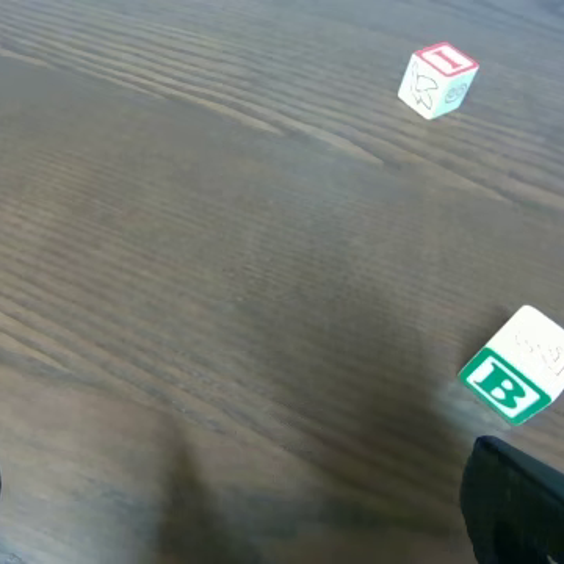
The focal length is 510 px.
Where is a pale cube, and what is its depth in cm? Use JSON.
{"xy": [439, 72], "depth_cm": 29.7}
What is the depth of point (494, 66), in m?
0.36
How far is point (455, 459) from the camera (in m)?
0.20
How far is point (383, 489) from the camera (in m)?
0.19
